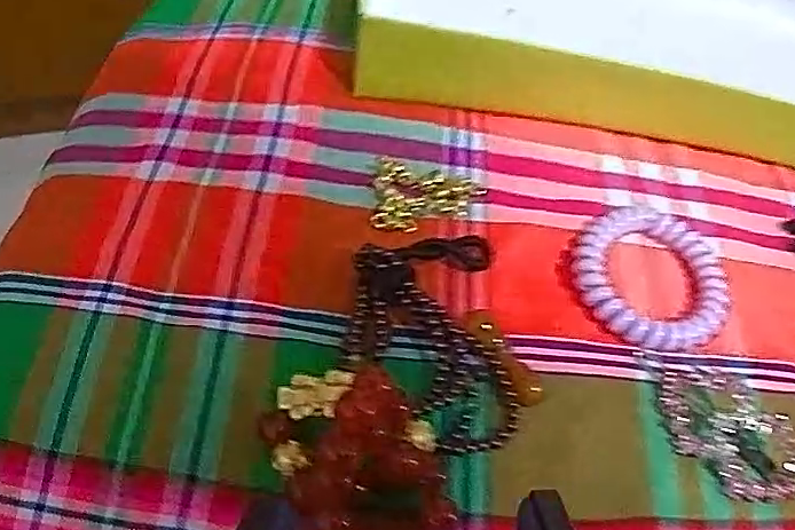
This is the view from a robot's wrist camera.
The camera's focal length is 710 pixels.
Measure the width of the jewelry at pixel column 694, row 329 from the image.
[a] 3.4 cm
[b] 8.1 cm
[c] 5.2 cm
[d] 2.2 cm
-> [c] 5.2 cm
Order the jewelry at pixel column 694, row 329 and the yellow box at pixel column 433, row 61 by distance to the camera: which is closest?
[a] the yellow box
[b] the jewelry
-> [b] the jewelry
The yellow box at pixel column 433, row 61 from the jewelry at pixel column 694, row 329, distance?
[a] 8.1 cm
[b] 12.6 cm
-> [b] 12.6 cm
